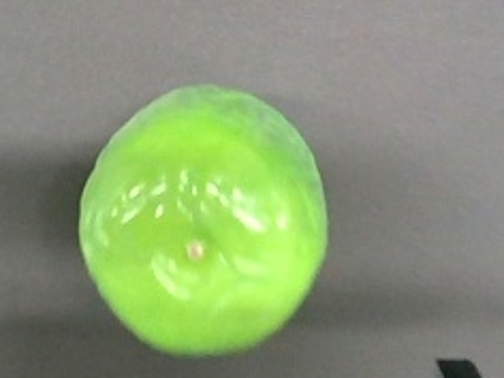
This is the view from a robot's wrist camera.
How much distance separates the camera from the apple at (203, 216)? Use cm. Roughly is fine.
The depth is 21 centimeters.
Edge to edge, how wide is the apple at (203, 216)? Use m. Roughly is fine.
It measures about 0.07 meters.
